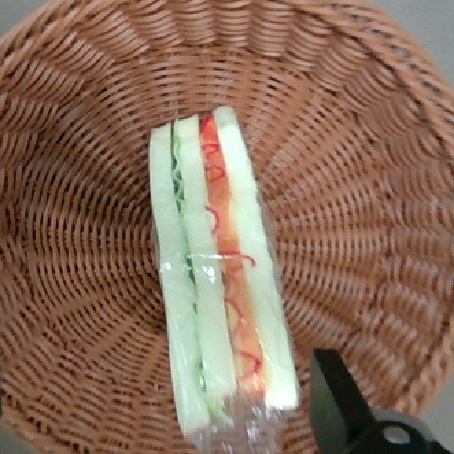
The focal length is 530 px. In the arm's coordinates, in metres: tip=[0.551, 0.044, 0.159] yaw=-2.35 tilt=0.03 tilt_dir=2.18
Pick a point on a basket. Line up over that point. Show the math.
Basket: at (34, 231)
Going straight down, the gripper lands at: (171, 270)
Error right in the image ~ -0.085 m
Error up in the image ~ -0.004 m
Image right, in the arm's axes = (cos(yaw), sin(yaw)) = (cos(-2.35), sin(-2.35)) = (-0.703, -0.711)
Image up, in the arm's axes = (-sin(yaw), cos(yaw)) = (0.711, -0.703)
Move = error right * image right + error up * image up = -0.085 * (-0.703, -0.711) + (-0.004) * (0.711, -0.703) = (0.057, 0.063) m
Target = tip + move = (0.551, 0.044) + (0.057, 0.063) = (0.608, 0.107) m
Distance to move = sqrt(0.057**2 + 0.063**2) = 0.085 m
Lined up to begin with (within 0.02 m)? 0.085 >= 0.02, so no
